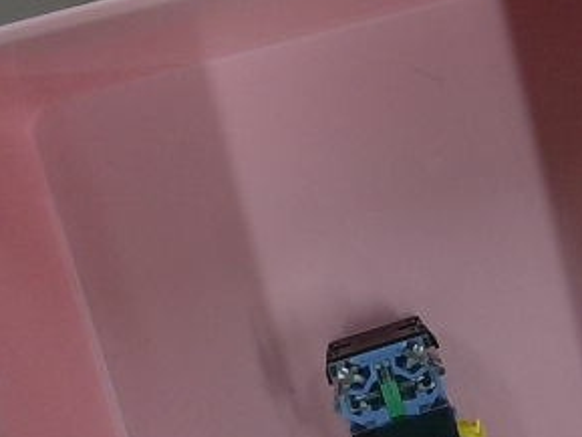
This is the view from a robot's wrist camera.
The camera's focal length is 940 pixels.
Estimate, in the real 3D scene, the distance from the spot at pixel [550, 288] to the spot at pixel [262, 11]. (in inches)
Somewhere around 5.4 inches.
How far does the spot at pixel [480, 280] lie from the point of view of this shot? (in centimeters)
About 30.7 centimeters from the camera.
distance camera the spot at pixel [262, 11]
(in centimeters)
Maybe 23.8 centimeters.
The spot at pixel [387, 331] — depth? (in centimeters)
Looks like 29.8 centimeters.
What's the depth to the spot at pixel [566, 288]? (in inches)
About 12.1 inches from the camera.
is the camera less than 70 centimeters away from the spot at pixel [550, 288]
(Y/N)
Y
